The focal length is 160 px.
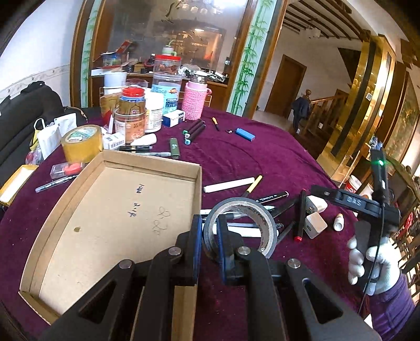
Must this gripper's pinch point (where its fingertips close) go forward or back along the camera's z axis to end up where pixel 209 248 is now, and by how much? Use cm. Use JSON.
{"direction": "back", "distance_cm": 2.6}

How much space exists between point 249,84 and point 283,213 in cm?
133.6

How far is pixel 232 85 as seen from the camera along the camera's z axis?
44.90 inches

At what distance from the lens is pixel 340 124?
1.614m

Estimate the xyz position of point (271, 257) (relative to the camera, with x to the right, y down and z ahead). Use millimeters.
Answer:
(98, 127, 217)

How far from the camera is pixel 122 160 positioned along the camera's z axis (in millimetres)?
280

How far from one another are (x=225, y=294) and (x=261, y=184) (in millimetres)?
256

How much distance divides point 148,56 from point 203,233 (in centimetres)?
148.9

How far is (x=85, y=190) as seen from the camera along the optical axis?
0.730ft

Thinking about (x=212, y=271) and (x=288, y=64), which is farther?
(x=288, y=64)

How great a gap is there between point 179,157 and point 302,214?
0.298 meters

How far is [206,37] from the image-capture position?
967mm

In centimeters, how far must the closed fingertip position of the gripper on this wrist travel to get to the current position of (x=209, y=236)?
2.2

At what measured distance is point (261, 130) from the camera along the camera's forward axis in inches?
26.46

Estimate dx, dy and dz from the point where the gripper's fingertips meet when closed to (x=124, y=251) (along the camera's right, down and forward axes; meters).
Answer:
(-0.108, 0.061, 0.040)

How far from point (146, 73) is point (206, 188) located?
3.913ft

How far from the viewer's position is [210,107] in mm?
1235

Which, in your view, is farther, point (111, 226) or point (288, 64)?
point (288, 64)

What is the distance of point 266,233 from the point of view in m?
0.115

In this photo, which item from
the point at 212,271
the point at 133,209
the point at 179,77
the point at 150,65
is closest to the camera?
the point at 212,271

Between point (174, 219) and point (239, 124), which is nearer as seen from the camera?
point (174, 219)

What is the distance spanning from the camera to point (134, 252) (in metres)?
0.174

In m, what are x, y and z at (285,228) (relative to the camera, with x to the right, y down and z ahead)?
(0.140, 0.095, 0.261)

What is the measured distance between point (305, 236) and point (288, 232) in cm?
4.4

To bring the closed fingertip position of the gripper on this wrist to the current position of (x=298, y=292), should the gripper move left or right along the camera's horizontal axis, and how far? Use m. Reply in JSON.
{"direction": "right", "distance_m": 0.037}

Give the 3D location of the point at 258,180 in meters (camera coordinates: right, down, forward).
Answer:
(0.115, 0.010, 0.360)

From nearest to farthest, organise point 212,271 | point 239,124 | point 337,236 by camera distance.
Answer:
1. point 212,271
2. point 337,236
3. point 239,124
